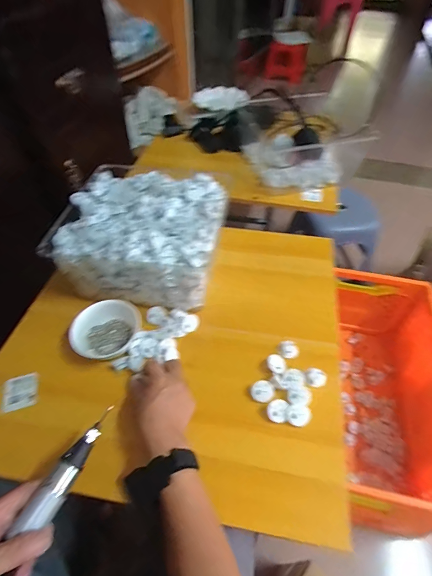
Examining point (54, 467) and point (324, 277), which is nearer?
point (54, 467)

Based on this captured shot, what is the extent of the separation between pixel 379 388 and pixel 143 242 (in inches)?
34.10

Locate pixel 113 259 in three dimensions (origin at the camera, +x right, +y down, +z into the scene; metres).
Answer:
(-0.170, -0.048, 0.560)

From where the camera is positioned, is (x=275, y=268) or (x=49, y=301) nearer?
(x=49, y=301)

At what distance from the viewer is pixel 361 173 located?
198.7 centimetres

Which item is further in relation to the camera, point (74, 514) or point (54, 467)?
point (74, 514)

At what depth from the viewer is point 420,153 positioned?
6.598ft

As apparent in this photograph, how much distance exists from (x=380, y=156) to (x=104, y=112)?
1707 millimetres

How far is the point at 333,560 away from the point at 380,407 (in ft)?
1.35

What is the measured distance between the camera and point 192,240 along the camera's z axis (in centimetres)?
61.8

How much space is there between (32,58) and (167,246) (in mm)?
345

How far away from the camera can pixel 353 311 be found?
1.10 m

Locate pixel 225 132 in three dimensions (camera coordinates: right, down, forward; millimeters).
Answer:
(30, -480, 1037)

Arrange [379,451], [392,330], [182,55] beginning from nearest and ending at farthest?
1. [379,451]
2. [392,330]
3. [182,55]

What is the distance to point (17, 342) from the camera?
2.002 feet

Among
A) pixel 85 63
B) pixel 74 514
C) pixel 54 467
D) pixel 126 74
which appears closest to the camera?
pixel 54 467

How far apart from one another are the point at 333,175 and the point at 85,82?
66.4 cm

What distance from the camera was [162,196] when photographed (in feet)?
2.16

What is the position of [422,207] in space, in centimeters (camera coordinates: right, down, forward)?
(108.2, -42.4, 176.4)

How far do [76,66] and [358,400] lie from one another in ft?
3.73

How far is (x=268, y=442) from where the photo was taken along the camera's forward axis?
1.681 feet

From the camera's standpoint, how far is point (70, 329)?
0.58 meters

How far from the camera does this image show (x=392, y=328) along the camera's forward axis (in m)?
1.08
